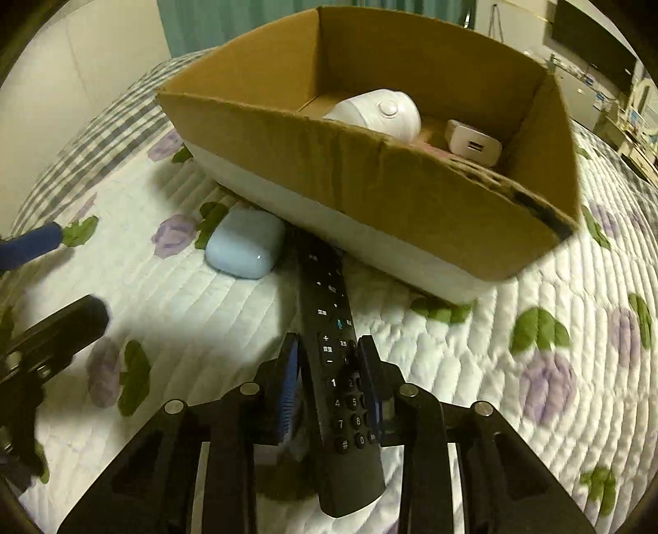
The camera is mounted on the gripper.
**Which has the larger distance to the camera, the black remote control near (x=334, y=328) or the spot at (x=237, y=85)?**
The spot at (x=237, y=85)

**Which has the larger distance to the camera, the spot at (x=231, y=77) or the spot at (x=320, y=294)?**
The spot at (x=231, y=77)

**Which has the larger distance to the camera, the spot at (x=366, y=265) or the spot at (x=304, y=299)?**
The spot at (x=366, y=265)

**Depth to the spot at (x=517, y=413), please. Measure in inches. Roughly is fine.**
3 inches

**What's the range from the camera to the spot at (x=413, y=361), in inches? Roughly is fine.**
5 inches

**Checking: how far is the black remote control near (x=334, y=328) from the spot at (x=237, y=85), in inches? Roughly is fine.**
8 inches

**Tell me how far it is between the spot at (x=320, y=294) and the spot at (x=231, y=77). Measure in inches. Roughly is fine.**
8 inches

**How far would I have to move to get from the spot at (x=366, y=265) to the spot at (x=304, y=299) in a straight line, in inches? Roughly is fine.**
2 inches

